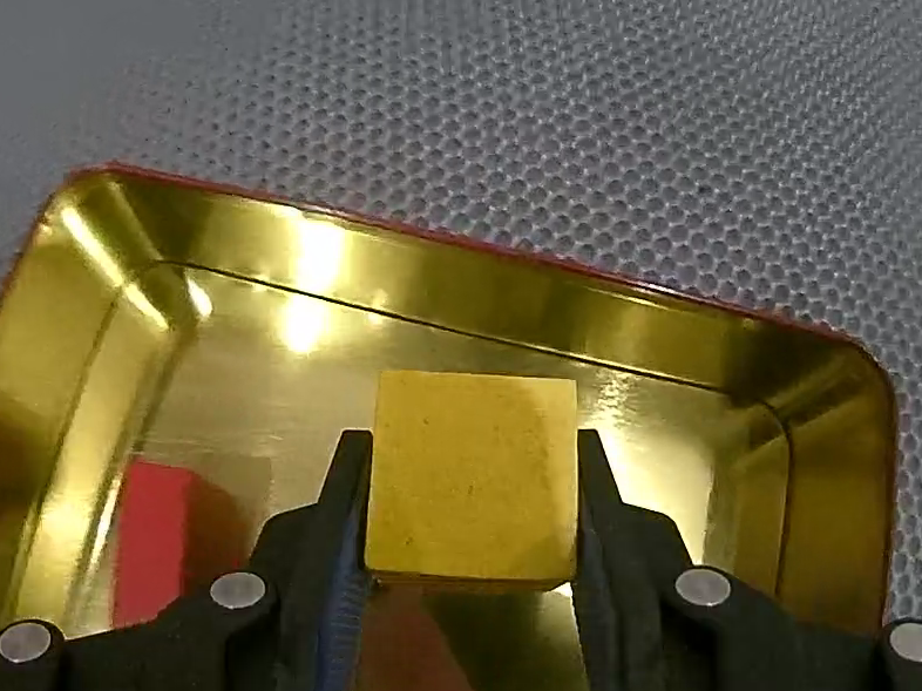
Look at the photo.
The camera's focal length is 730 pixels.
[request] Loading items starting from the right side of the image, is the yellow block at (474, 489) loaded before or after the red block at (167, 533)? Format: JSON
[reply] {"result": "before"}
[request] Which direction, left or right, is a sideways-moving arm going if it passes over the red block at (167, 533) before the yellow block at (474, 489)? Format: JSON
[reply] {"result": "right"}
